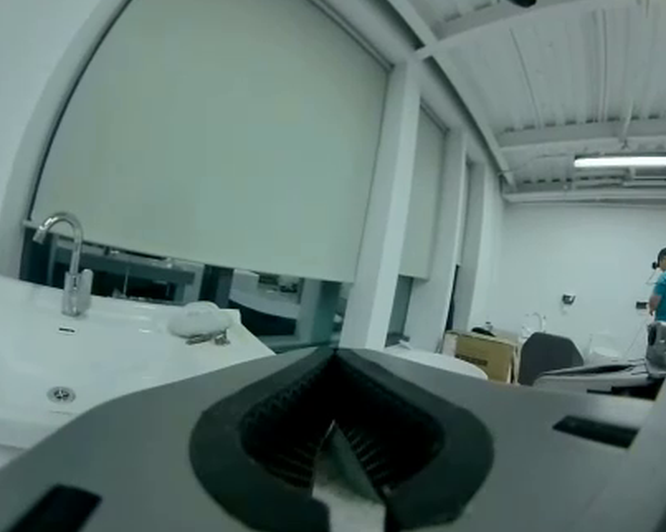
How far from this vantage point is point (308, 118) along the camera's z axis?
1.122 m

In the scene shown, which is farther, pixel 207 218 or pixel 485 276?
pixel 485 276

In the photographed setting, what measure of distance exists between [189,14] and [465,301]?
336.1 cm

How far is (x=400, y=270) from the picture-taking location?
6.312ft

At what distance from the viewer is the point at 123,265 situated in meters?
0.978

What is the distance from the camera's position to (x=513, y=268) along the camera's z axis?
11.503 ft

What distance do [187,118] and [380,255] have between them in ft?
3.912

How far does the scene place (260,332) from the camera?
67.96 inches

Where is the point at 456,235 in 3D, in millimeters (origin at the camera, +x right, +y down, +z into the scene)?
(1142, -259, 2151)

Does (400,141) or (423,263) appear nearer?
(400,141)

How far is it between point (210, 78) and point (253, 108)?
22.6cm

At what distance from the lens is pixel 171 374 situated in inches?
20.07

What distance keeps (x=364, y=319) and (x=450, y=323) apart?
1.697 metres

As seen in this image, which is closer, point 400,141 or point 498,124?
point 400,141

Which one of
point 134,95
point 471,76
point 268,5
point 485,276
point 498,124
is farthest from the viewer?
point 485,276

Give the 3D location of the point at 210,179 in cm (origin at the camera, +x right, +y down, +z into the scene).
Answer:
(-48.7, -33.4, 88.5)

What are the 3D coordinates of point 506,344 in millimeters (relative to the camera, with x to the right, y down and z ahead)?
(1242, 602, 1599)

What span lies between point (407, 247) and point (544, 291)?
116.36 inches

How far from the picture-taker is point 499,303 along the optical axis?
3.590 metres

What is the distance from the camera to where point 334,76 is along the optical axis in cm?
119.0

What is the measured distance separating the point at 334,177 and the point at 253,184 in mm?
479

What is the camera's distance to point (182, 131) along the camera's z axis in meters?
0.777

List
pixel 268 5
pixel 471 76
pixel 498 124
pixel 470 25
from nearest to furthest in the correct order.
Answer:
pixel 268 5
pixel 470 25
pixel 471 76
pixel 498 124
